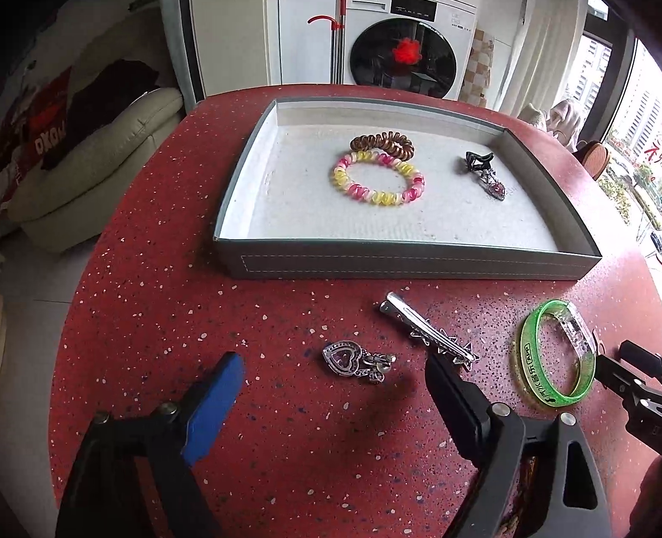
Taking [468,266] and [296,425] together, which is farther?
[468,266]

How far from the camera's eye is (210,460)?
93 mm

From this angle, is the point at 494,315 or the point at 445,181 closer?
the point at 494,315

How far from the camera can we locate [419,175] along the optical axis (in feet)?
0.639

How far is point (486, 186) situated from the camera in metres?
0.208

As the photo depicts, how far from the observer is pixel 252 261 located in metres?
0.134

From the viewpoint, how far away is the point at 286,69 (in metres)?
0.940

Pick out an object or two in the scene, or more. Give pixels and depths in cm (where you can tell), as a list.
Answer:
- heart pendant (355, 367): 11.8 cm
- red speckled counter (162, 291): 14.7 cm
- brown coil tie (381, 143)
- pink-and-yellow coil bracelet (377, 181)
- grey tray (405, 262): 13.6 cm
- silver hair clip (427, 332): 12.6 cm

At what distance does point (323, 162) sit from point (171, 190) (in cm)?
14.6

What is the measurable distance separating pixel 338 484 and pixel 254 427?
0.160ft

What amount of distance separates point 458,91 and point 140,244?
1419 millimetres

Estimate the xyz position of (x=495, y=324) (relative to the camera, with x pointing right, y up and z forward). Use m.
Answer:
(0.103, -0.033, 0.137)

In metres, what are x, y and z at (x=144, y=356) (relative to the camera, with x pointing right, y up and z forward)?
(-0.113, -0.051, 0.121)

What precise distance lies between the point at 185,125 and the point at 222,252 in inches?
12.06

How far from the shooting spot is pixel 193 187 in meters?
0.207

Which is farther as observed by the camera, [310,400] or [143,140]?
[143,140]

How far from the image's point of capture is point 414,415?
0.109 meters

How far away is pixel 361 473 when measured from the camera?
9.3 cm
